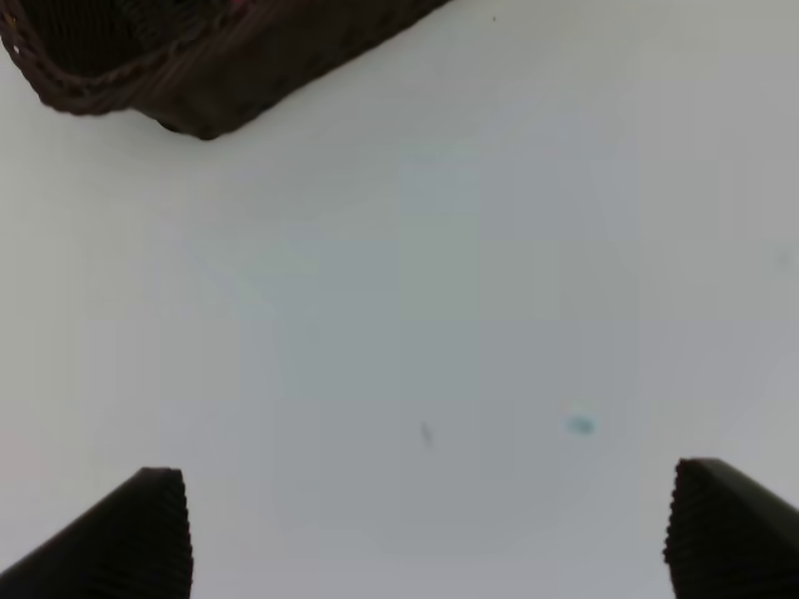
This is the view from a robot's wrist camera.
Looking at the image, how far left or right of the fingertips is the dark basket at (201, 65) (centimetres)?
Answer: 8.3 to the left
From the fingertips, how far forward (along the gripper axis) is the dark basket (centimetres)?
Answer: 21.5
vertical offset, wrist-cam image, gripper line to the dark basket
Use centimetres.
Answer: 4.4 up
